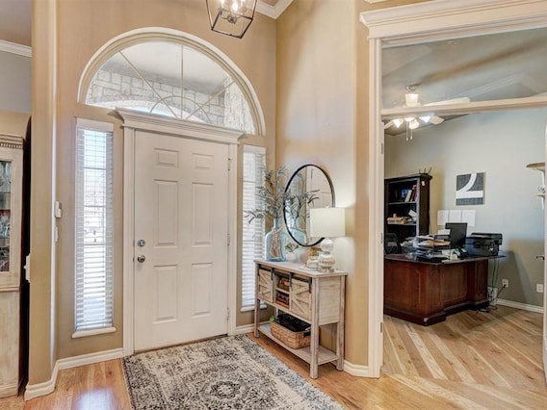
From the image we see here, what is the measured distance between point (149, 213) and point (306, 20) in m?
2.59

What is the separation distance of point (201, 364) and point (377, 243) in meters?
1.85

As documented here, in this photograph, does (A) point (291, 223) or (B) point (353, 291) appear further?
(A) point (291, 223)

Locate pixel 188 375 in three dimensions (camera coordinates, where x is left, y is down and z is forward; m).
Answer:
(0.70, 1.40, 2.51)

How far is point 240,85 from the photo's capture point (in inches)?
143

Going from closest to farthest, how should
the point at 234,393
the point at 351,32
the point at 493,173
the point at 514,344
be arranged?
the point at 234,393 < the point at 351,32 < the point at 514,344 < the point at 493,173

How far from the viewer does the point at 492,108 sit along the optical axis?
244 centimetres

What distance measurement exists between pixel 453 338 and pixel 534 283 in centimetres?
215

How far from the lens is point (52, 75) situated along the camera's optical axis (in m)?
2.39

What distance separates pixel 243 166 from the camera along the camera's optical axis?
11.6 ft

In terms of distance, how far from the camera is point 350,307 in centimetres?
265

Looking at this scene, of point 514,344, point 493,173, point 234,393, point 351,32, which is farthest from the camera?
point 493,173

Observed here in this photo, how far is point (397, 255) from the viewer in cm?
448

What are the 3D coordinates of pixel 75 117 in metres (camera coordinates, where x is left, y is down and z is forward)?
(1.74, -0.76, 2.68)

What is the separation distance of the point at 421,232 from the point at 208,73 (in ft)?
15.0

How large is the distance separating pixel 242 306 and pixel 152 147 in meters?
1.97

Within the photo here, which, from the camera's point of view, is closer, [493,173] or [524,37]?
[524,37]

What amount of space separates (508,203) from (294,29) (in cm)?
416

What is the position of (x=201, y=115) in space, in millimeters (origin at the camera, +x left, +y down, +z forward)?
(788, -988, 3378)

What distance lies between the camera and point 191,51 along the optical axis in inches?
133

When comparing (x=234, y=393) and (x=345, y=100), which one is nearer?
(x=234, y=393)

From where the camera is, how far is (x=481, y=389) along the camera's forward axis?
2434 mm

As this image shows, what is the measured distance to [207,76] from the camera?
3.45 m
